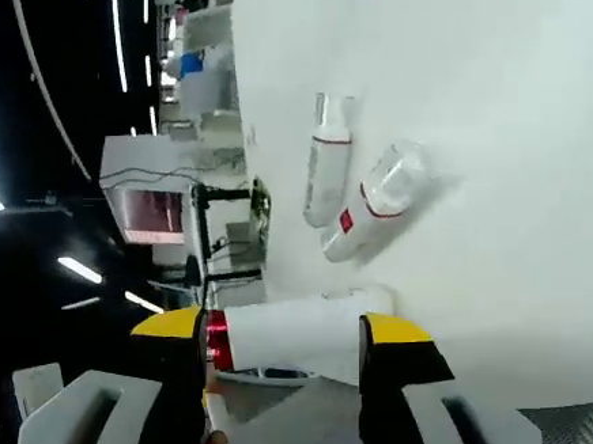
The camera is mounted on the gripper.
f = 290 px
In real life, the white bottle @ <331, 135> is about 11.6 centimeters long.
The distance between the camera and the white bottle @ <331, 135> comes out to 23.1 centimeters.
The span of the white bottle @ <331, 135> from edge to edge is 3.3 centimeters.
